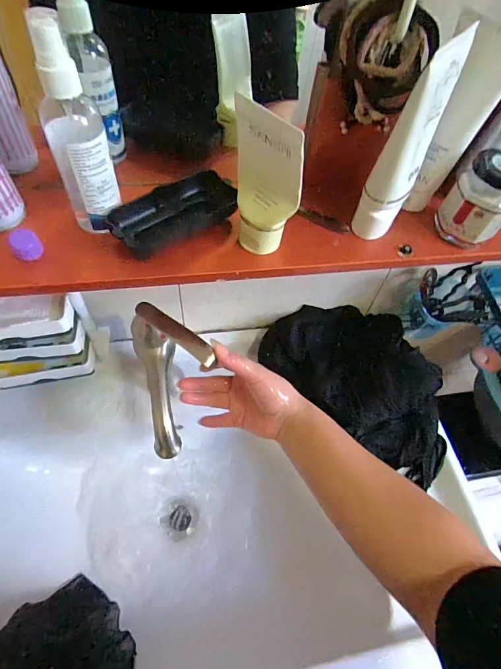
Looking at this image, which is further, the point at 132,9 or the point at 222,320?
the point at 222,320

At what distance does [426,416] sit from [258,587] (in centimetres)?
32.5

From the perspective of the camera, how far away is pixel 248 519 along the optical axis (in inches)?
21.62

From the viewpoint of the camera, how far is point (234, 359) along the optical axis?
0.38 m

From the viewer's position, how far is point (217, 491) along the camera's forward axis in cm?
57.9

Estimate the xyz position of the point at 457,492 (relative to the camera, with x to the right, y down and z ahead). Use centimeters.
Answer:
(27.2, 20.7, 48.5)

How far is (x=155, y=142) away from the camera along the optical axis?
0.37 metres

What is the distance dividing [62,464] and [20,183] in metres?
0.39

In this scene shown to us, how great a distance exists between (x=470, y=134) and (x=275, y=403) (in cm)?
29.4

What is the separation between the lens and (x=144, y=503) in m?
0.58

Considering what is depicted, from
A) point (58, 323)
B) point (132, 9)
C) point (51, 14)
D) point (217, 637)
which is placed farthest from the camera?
point (217, 637)

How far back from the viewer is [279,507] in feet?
1.79

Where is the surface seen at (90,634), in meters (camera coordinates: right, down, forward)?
(-0.177, 0.333, 0.409)

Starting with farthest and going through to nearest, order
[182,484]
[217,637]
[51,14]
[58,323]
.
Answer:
[182,484] → [217,637] → [58,323] → [51,14]

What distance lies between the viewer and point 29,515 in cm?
49.9

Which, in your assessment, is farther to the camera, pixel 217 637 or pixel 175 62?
pixel 217 637

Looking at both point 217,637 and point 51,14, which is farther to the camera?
point 217,637

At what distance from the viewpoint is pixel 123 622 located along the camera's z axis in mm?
473

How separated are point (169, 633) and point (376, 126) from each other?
2.022 feet

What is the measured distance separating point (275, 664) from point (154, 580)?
18.4 centimetres

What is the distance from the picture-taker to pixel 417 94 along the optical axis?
0.23 m

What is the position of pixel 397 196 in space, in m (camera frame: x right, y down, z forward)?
(0.123, -0.115, 0.309)

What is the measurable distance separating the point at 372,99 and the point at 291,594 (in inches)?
22.40
